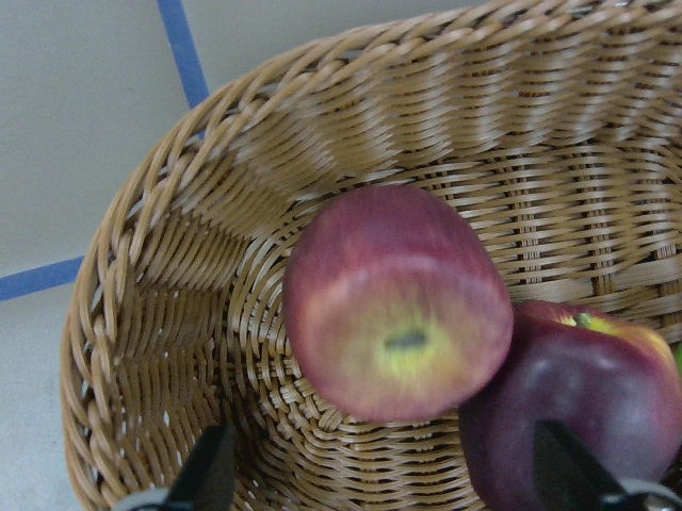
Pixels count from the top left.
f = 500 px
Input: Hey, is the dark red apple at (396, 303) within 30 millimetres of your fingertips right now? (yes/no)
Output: No.
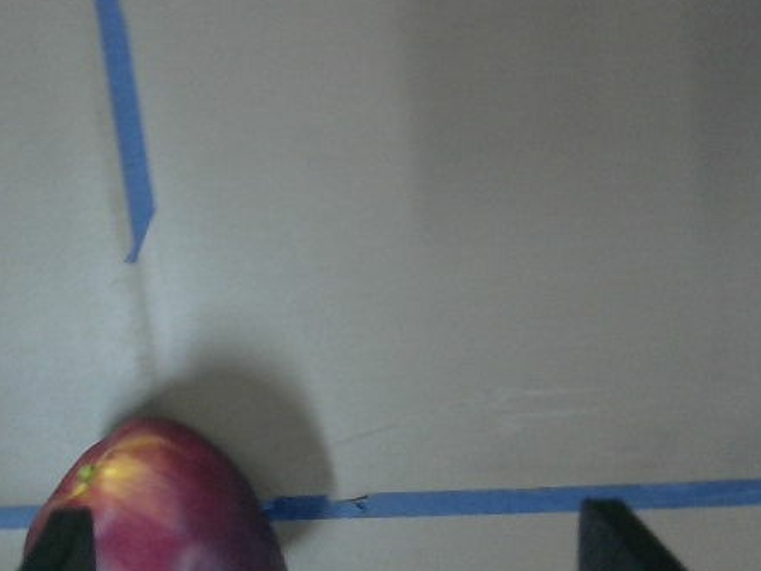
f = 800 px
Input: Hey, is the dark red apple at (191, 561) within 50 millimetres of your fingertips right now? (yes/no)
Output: No.
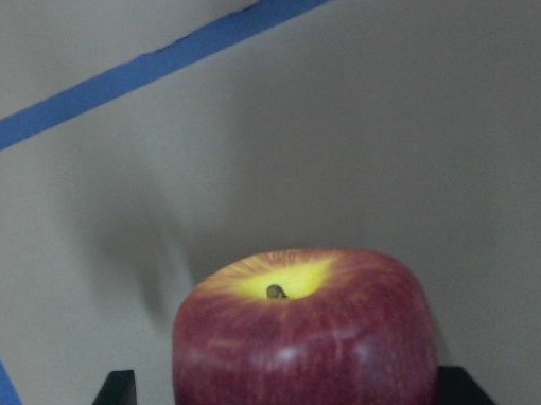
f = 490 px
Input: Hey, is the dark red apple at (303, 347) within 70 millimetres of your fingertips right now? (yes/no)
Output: Yes.
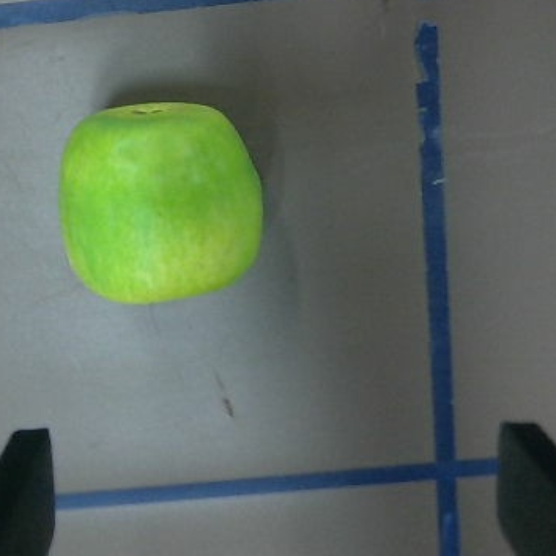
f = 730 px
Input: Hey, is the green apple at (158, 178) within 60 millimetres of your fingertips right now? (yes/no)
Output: No.
